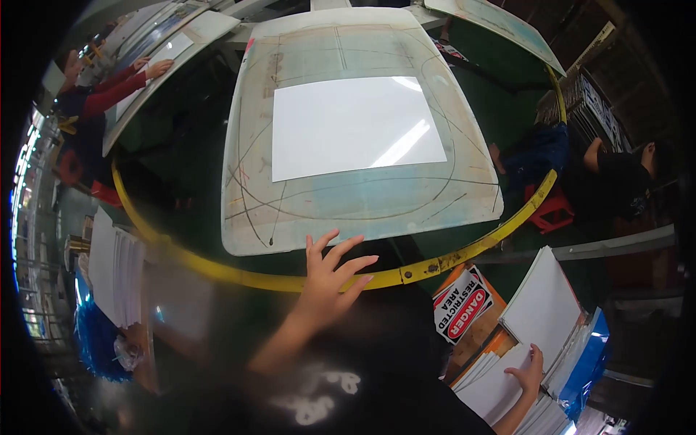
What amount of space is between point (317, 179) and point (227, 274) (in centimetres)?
29.1

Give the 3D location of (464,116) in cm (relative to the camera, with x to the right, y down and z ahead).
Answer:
(26.8, -25.3, 44.2)

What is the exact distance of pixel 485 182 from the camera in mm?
412

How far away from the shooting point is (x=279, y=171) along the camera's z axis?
62.2 cm

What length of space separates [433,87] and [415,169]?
249mm

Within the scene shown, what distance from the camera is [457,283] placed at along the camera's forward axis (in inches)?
43.00

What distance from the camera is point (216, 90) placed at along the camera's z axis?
1010 mm

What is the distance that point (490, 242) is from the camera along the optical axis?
0.540 m

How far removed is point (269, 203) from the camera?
403 millimetres

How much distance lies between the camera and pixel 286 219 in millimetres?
396

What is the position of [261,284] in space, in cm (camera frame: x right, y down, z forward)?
(-19.5, 13.5, 43.7)

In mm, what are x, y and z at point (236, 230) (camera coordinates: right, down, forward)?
(-225, 18, 390)

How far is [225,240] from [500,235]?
0.694m

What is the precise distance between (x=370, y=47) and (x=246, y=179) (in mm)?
490

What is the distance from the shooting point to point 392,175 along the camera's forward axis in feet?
1.342

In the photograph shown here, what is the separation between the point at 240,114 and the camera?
44.3 cm
